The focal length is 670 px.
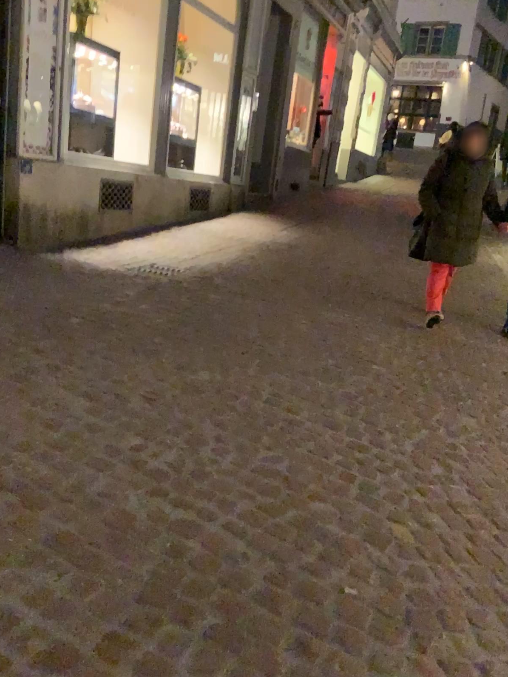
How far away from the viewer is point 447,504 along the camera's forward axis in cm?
267

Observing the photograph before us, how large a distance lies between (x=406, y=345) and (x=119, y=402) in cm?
251

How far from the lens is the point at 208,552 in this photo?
2054mm

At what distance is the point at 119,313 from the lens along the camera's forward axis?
172 inches

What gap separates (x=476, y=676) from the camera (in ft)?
5.81

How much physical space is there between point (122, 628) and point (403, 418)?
7.00 feet

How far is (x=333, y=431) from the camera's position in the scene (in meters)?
3.14

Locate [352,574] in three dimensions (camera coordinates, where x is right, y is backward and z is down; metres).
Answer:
(0.31, -2.08, 0.74)

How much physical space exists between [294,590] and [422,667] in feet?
1.31

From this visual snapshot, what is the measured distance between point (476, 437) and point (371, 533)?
4.27 feet

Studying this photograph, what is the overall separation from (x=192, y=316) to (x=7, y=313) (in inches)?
47.1

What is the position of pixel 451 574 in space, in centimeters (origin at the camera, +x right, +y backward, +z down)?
(65, -220, 77)

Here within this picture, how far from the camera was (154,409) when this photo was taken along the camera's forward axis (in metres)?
3.02

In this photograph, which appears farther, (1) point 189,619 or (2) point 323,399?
(2) point 323,399

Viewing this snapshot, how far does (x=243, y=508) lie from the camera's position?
2.35 metres

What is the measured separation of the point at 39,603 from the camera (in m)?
1.69

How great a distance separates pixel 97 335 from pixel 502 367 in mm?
2769

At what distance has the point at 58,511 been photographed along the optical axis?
6.90 ft

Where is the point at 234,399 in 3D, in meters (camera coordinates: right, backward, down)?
(-0.10, -3.29, 0.30)
